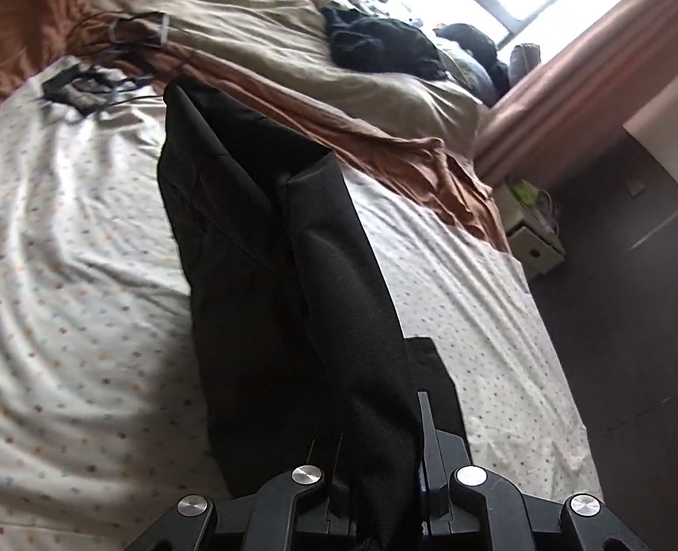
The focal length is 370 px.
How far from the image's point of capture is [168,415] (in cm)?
30.4

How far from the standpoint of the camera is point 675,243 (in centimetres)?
116.2

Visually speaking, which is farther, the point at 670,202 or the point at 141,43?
the point at 670,202

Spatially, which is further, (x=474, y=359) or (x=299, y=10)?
(x=299, y=10)

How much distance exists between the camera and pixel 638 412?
1096mm

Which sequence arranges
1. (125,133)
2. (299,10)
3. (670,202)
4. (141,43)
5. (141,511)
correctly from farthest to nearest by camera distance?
(670,202), (299,10), (141,43), (125,133), (141,511)

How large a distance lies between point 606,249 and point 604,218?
0.175 meters

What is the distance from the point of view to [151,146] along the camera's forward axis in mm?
505

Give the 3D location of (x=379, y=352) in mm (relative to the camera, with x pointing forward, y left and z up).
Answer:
(95, -10, -20)

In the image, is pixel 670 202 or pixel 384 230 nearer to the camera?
pixel 384 230

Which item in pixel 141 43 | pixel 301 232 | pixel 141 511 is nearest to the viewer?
pixel 301 232

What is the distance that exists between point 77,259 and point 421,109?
958 millimetres

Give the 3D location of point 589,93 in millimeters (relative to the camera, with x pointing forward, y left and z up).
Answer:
(1290, -1116, 881)

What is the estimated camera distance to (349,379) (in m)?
0.089

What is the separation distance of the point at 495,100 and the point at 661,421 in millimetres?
1649

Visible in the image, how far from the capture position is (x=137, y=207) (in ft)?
1.422

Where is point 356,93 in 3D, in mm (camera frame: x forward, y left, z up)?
(882, -33, 471)

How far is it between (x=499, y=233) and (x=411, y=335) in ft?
1.917

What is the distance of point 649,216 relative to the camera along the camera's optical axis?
1.312 m

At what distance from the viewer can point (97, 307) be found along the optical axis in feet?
1.065

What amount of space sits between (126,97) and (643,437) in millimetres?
1940

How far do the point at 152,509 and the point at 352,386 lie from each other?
0.906ft

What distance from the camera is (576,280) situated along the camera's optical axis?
5.165ft
